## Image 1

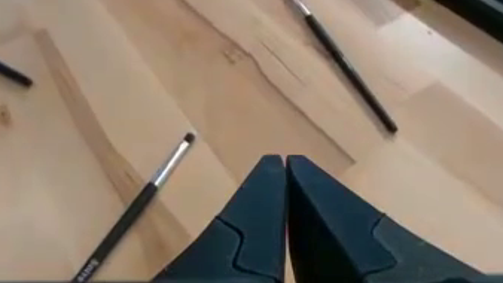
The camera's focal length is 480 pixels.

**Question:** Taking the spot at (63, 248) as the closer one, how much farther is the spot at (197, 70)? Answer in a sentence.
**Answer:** The extra depth of the spot at (197, 70) over the spot at (63, 248) is 62 mm.

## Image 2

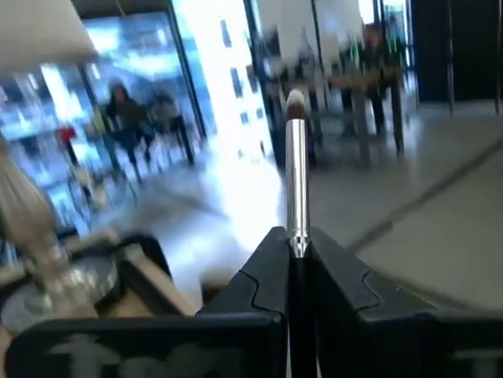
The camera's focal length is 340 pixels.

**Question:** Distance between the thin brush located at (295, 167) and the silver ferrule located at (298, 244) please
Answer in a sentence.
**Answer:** Taking depth into account, the thin brush located at (295, 167) and the silver ferrule located at (298, 244) are 22 mm apart.

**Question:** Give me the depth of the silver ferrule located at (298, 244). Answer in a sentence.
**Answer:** Along the camera's viewing axis, the silver ferrule located at (298, 244) is 92 mm out.

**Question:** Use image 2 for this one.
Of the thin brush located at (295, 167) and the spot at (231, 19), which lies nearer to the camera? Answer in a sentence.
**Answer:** For the thin brush located at (295, 167) versus the spot at (231, 19), closer to the camera is the thin brush located at (295, 167).

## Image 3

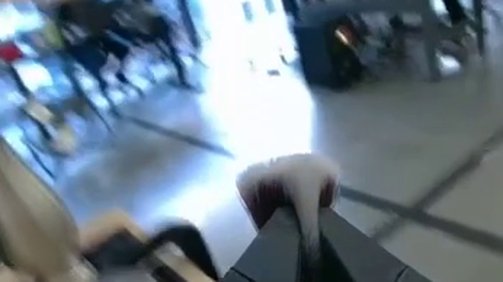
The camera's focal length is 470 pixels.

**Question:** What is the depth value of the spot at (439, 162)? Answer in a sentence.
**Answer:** Along the camera's viewing axis, the spot at (439, 162) is 2096 mm out.

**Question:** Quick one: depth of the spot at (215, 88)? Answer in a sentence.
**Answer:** The z-distance from the camera to the spot at (215, 88) is 4255 mm.

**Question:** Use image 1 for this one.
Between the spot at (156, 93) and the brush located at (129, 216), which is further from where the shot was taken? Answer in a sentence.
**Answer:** Between the brush located at (129, 216) and the spot at (156, 93), the more distant from the lens is the spot at (156, 93).

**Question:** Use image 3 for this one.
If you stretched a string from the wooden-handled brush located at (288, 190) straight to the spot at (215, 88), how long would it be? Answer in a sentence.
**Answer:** The direct distance between the wooden-handled brush located at (288, 190) and the spot at (215, 88) works out to 4187 mm.

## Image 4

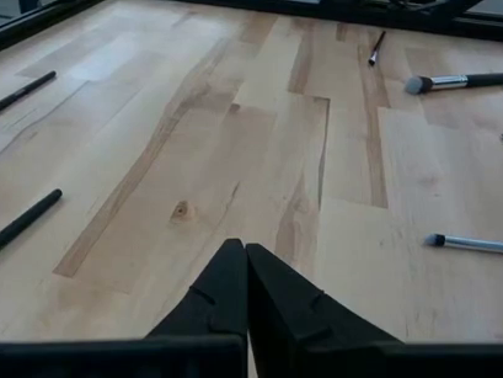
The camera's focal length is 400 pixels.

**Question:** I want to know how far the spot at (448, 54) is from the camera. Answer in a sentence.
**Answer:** The estimated depth of the spot at (448, 54) from the camera is 528 mm.

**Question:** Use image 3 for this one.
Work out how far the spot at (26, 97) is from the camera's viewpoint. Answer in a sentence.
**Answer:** The spot at (26, 97) sits 3684 mm from the camera.

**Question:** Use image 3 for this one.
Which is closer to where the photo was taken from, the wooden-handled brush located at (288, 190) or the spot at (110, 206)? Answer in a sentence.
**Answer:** Of the wooden-handled brush located at (288, 190) and the spot at (110, 206), nearest the camera position is the wooden-handled brush located at (288, 190).

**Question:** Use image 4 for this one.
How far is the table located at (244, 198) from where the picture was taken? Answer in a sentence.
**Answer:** Seen from the camera, the table located at (244, 198) lies at a depth of 261 mm.

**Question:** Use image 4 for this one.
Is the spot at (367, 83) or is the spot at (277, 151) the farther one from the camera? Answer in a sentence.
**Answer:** Between the spot at (367, 83) and the spot at (277, 151), the one lying at greater depth is the spot at (367, 83).

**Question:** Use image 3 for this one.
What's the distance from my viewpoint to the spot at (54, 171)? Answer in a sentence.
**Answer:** From the lens, the spot at (54, 171) is about 3468 mm away.

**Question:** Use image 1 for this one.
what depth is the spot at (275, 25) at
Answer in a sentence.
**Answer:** The distance between the lens and the spot at (275, 25) is 319 mm.

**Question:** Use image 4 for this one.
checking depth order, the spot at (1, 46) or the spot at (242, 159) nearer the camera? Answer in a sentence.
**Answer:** In the depth comparison of the spot at (1, 46) and the spot at (242, 159), the closer one is the spot at (242, 159).

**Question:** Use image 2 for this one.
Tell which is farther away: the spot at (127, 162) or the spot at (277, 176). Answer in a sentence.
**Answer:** In terms of distance to the camera, between the spot at (127, 162) and the spot at (277, 176) the larger belongs to the spot at (127, 162).

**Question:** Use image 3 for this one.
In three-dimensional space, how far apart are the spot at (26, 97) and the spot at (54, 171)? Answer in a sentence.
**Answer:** From the spot at (26, 97) to the spot at (54, 171) it is 665 mm.

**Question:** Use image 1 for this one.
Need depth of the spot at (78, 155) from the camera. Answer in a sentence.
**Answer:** Seen from the camera, the spot at (78, 155) lies at a depth of 271 mm.

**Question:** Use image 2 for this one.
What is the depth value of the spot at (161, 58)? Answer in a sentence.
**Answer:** In camera coordinates, the spot at (161, 58) has a depth of 4302 mm.

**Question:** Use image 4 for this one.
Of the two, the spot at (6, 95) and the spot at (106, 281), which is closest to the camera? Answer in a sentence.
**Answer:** From the camera's viewpoint, the closer of the spot at (6, 95) and the spot at (106, 281) is the spot at (106, 281).

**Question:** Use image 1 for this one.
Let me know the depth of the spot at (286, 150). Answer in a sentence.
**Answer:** The spot at (286, 150) has a depth from the camera of 261 mm.

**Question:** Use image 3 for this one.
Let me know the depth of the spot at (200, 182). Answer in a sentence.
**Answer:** The distance between the lens and the spot at (200, 182) is 2633 mm.

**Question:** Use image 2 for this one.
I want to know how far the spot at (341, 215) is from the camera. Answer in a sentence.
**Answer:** The scene depth at the spot at (341, 215) is 2350 mm.

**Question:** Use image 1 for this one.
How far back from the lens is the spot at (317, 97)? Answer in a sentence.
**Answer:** The distance between the lens and the spot at (317, 97) is 280 mm.

